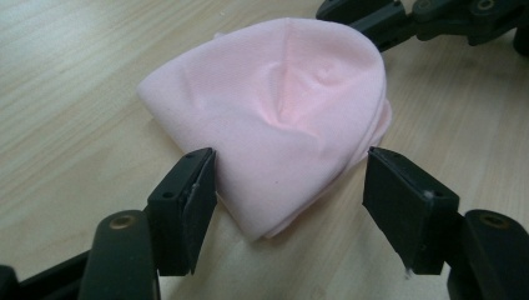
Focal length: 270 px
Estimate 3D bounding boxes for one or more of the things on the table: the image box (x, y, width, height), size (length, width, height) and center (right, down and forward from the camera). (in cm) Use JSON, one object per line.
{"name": "pink cloth", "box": [138, 19, 253, 220], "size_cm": [9.0, 7.8, 3.3], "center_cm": [0.7, -1.9, 12.0]}

